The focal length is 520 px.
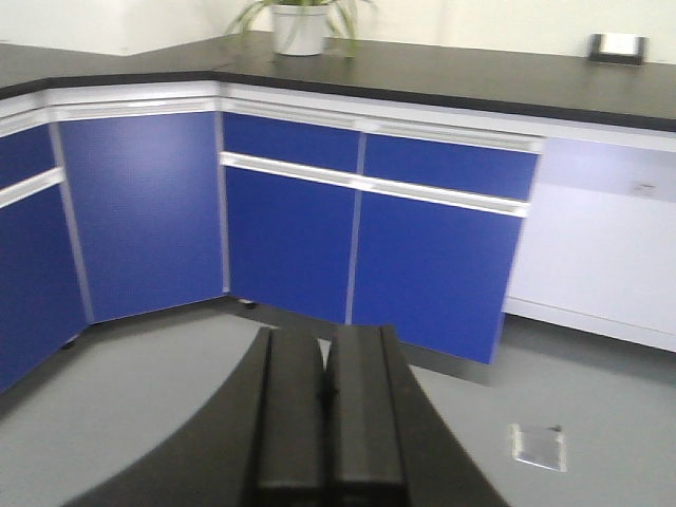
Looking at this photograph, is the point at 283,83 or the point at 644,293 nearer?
the point at 283,83

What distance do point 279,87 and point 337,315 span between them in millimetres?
642

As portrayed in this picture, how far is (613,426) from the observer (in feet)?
4.241

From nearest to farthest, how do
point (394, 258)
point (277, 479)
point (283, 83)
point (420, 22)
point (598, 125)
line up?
point (277, 479) → point (598, 125) → point (283, 83) → point (394, 258) → point (420, 22)

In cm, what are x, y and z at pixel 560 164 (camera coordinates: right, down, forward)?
(62.9, -17.9, 140.7)

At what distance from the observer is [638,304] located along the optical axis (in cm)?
149.1

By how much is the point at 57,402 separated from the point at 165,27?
40.99 inches

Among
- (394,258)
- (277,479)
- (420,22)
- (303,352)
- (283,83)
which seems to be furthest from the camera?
(420,22)

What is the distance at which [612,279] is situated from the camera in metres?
1.488

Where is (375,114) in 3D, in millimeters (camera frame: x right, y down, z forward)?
(112, -261, 1170)

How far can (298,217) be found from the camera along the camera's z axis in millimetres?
1384

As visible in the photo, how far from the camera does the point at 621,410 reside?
52.83 inches

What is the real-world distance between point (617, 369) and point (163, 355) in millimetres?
1280

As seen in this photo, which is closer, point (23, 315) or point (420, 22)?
point (23, 315)

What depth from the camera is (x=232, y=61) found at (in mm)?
1375

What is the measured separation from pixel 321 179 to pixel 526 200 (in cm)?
48.2

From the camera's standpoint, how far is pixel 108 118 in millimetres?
1246

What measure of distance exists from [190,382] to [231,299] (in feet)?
1.290

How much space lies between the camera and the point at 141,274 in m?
1.463

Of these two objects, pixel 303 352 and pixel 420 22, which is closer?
pixel 303 352

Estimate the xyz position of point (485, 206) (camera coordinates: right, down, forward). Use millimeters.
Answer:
(359, -55, 1176)

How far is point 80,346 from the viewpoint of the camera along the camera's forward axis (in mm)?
1494

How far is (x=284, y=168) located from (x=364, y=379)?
126.2 cm
